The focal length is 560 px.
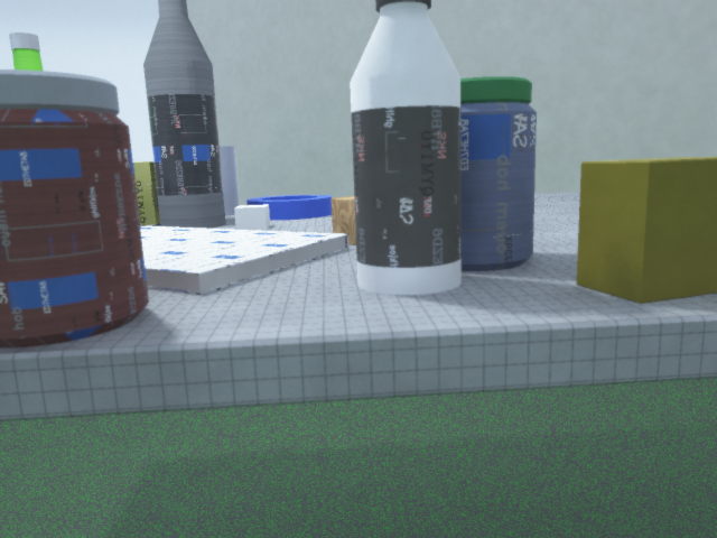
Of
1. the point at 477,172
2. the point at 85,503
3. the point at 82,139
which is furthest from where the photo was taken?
the point at 85,503

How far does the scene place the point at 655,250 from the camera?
26.3cm

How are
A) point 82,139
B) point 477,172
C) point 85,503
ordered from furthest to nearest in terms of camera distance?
point 85,503 > point 477,172 > point 82,139

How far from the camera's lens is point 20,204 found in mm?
221

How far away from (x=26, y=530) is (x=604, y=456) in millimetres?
1303

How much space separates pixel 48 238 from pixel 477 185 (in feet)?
0.760

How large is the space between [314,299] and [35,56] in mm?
574

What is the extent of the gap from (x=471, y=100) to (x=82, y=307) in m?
0.239

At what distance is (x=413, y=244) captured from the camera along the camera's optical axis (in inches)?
11.65

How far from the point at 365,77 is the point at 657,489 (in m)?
1.267

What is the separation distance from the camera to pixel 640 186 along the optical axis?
0.259 metres

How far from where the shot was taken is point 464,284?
322mm

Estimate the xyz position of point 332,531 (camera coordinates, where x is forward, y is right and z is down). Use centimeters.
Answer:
(111.2, -5.3, 52.6)

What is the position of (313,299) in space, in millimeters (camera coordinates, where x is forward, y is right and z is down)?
(299, -24, 17)

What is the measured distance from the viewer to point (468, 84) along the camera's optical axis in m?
0.331

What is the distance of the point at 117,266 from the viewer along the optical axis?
0.250 m

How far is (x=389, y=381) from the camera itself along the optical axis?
9.47 inches

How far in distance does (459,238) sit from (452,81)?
0.278ft

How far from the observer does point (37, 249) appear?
0.226 m

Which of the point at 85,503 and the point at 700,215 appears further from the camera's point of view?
the point at 85,503

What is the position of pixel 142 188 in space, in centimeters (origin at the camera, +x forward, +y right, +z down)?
(68.9, -26.8, -9.9)

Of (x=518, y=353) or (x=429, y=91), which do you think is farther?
(x=429, y=91)
